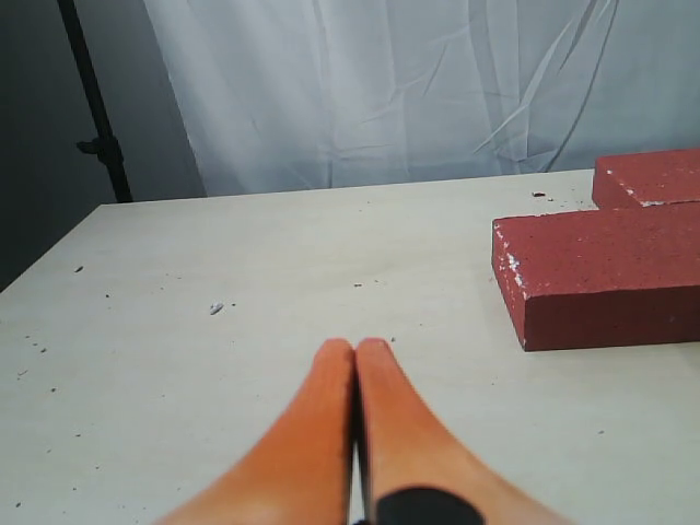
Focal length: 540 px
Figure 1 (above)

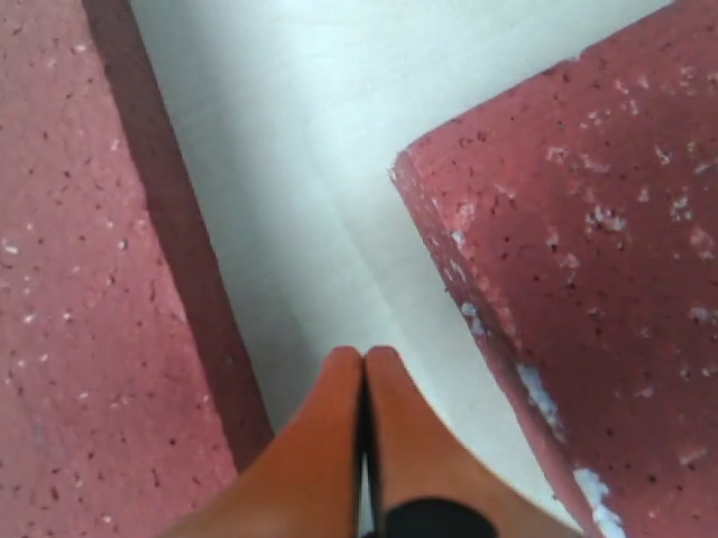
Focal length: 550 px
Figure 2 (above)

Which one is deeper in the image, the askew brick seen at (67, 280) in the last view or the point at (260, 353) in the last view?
The point at (260, 353) in the last view.
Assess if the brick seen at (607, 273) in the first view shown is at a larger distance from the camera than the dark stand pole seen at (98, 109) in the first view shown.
No
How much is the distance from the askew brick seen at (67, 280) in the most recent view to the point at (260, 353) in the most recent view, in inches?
It comes to 2.6 inches.
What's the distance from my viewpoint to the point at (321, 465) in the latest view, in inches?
2.9 inches.
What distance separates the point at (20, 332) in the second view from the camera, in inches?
Approximately 4.7 inches.
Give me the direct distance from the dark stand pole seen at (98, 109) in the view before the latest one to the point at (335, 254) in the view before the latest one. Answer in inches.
Approximately 15.9 inches.
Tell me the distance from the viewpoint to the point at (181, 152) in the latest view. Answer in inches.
Its depth is about 6.6 inches.
